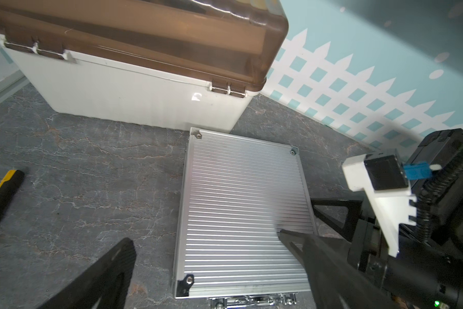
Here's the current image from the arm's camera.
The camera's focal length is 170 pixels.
The lid — depth?
0.197 m.

Which way and how far, horizontally and vertically, to line the fingers up with the lid?
Left: 0.001 m, up: 0.103 m.

